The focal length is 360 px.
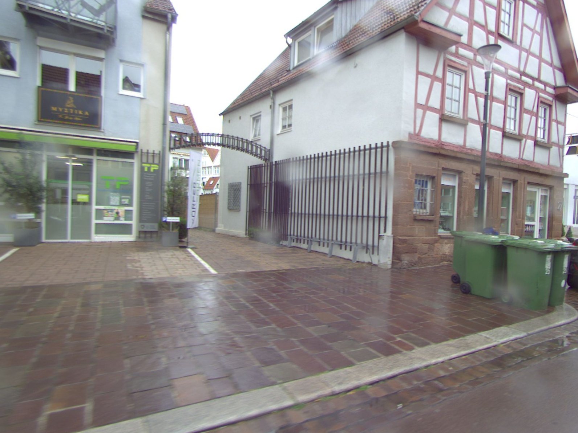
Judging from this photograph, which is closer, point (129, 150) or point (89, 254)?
point (89, 254)

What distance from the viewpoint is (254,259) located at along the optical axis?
9180 mm

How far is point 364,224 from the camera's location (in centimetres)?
955

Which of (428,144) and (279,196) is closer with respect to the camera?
(428,144)

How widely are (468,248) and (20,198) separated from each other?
1108cm

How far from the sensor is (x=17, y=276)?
6658mm

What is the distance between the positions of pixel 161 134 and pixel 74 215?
11.9 feet

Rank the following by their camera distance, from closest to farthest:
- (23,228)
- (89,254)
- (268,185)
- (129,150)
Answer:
(89,254), (23,228), (129,150), (268,185)

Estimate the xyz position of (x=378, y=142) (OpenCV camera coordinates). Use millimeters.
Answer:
(2341, -1856, 9270)

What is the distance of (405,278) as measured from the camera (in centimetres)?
902

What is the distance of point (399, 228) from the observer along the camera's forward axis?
351 inches

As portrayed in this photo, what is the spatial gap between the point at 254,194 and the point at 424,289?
25.4 ft

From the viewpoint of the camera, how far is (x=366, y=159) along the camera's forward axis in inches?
373

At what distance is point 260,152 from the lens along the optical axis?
14.4m

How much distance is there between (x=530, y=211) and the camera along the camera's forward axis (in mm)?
12360

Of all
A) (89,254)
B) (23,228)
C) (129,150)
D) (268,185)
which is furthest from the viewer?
(268,185)

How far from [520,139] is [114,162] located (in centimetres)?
1332

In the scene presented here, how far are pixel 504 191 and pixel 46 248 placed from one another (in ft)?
45.1

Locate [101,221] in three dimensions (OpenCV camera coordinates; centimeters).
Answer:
(-599, 15, 1173)

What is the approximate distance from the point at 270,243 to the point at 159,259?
171 inches

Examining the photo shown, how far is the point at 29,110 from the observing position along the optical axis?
35.3 ft

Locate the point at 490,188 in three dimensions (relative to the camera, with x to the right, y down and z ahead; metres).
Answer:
(6.24, -0.82, 10.81)

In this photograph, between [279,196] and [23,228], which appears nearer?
[23,228]
